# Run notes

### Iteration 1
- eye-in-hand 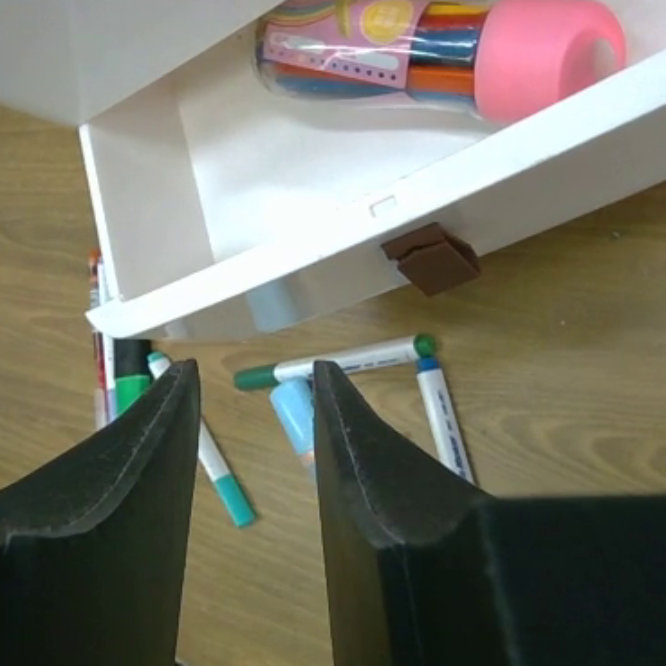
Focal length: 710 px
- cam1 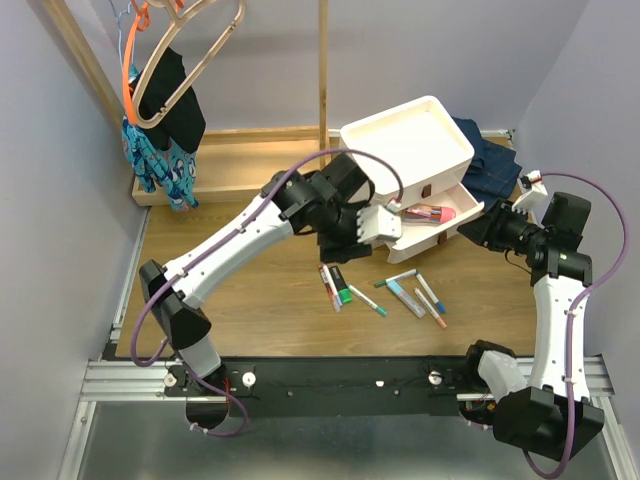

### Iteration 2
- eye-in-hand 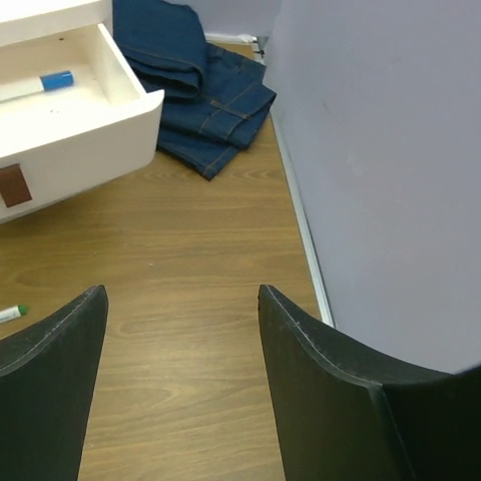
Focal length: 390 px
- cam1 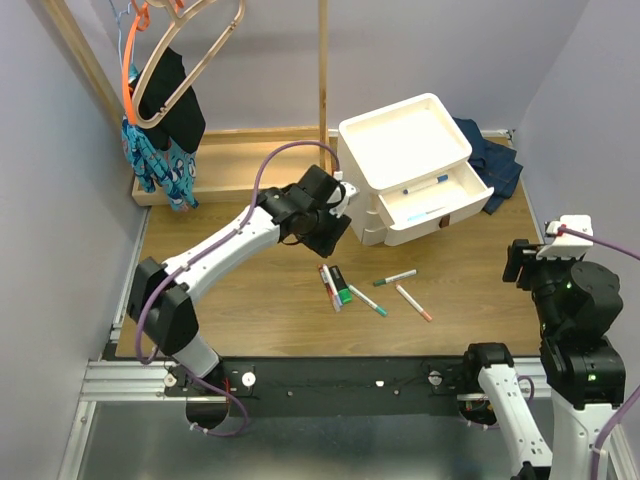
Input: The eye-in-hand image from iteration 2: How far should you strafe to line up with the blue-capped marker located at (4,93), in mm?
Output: Left 172 mm
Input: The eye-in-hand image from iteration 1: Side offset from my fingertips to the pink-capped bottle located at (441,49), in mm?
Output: Right 60 mm
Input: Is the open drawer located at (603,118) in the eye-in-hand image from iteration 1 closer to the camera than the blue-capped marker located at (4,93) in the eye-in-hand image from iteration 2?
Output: Yes
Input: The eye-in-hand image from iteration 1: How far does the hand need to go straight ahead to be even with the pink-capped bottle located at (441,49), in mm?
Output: Around 132 mm
